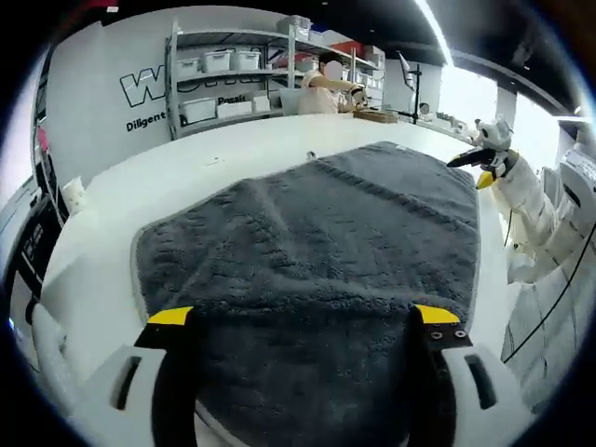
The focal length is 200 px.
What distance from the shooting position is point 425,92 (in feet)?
8.326

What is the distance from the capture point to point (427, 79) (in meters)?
2.372
